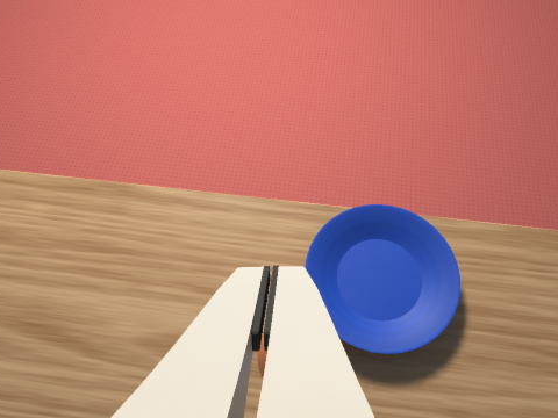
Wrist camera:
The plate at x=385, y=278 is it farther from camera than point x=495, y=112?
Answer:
Nope
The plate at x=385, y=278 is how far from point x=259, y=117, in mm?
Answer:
1393
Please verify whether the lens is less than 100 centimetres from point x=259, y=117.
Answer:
Nope
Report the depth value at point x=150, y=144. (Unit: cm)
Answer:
176.9
